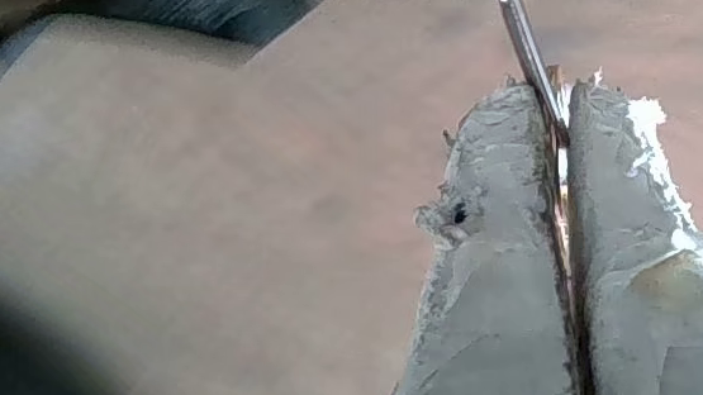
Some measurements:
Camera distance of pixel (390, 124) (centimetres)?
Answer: 34.3
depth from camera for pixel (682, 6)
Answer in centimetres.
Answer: 27.2
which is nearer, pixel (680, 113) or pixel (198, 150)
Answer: pixel (680, 113)
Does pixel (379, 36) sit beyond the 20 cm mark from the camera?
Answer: Yes
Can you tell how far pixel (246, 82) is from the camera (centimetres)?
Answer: 35.3
